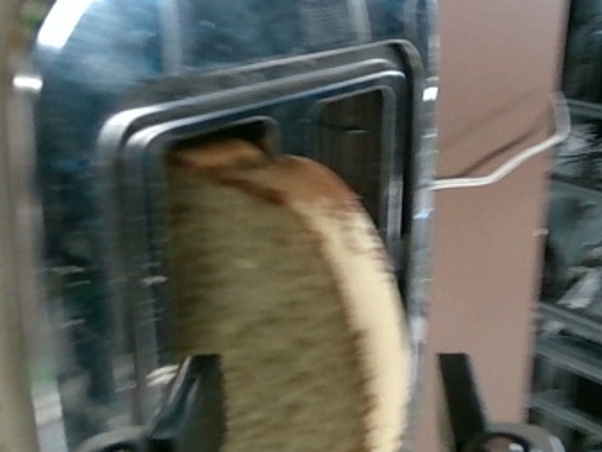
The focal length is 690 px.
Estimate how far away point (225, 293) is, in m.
0.17
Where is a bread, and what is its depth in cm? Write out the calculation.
Pixel: (281, 347)
Endpoints: (173, 345), (401, 302)
Size in the image = sqrt((401 - 173)^2 + (345 - 302)^2) = 232 px
Real size ≈ 6.0 cm
Depth = focal length * real size / size in the image = 690 * 6.0 / 232 = 17.8 cm
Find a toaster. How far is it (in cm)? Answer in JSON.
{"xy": [227, 41], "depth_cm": 16.7}
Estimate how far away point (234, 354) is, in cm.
17.9
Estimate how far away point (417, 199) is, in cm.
25.2
